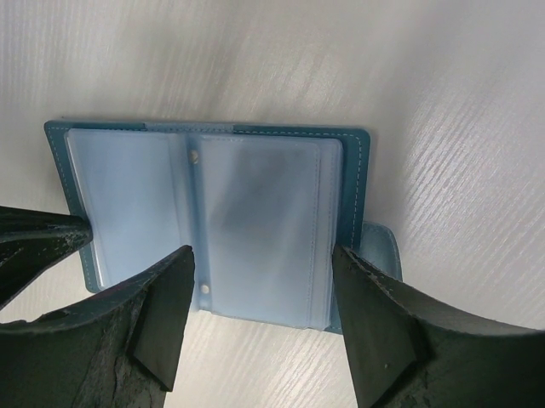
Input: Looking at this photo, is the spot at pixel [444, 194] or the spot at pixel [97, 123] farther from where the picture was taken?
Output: the spot at pixel [97, 123]
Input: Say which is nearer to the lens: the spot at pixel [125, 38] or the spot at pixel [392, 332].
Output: the spot at pixel [392, 332]
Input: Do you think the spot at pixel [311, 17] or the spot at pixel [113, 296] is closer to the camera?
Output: the spot at pixel [113, 296]
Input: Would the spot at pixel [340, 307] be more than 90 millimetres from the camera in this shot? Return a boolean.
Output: true
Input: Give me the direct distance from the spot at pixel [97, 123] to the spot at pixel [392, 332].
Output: 157 millimetres
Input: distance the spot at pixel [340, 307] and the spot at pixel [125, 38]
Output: 147 millimetres
